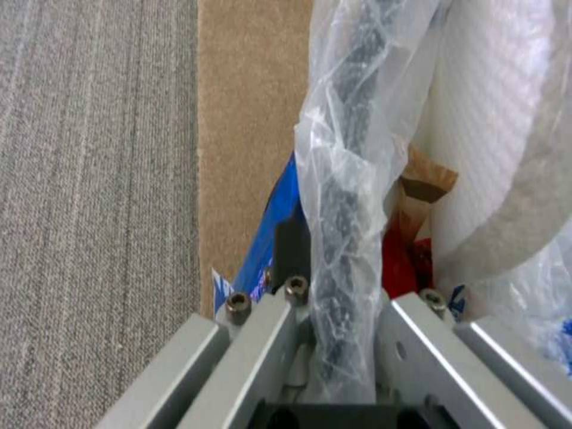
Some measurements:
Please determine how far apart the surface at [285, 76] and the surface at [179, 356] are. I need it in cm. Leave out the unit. 50.6
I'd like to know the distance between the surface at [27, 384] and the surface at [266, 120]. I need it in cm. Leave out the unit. 41.6
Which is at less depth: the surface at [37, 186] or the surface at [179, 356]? surface at [179, 356]
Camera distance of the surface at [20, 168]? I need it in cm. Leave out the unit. 41.2
